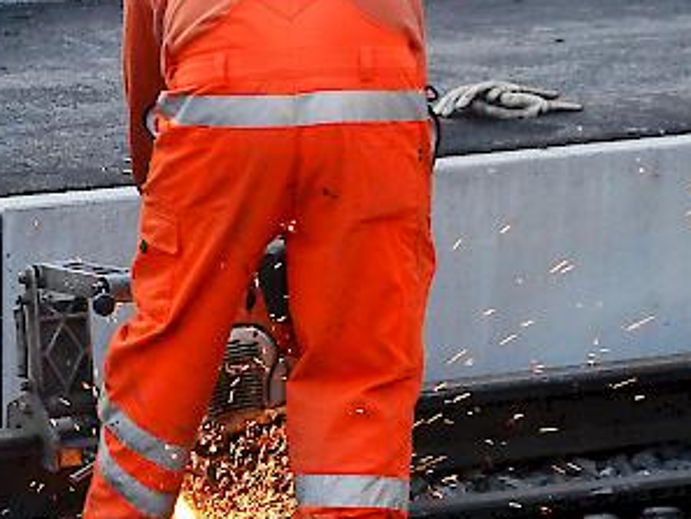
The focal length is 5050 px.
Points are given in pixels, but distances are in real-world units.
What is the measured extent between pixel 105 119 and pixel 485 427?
328 centimetres

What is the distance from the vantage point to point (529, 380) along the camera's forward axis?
1381 centimetres

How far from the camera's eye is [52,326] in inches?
482

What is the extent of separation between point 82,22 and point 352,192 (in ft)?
34.8

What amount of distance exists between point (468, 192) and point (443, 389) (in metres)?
1.33

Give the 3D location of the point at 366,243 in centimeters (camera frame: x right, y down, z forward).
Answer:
(4, -3, 1067)

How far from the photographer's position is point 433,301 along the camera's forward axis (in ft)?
48.1

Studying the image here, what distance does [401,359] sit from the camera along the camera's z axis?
1085 centimetres

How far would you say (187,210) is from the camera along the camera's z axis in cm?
1065

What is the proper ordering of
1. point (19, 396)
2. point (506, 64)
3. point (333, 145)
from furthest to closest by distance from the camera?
point (506, 64) > point (19, 396) > point (333, 145)

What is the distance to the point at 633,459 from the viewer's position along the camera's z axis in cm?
1401

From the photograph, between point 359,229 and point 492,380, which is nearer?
point 359,229

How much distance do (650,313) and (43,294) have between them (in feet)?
11.3

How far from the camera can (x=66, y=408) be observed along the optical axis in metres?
12.3

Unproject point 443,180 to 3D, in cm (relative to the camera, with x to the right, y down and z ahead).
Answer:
(28, -23, 1463)

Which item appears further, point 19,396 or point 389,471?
point 19,396

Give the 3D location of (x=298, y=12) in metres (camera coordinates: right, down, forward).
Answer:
(-0.10, -0.51, 10.54)

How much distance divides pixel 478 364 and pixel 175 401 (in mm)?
4034

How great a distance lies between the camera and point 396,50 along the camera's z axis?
10.7m

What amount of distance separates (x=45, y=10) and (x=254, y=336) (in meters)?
9.98

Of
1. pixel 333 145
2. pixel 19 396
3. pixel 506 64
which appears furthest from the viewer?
pixel 506 64

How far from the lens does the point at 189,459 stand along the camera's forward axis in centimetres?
1191
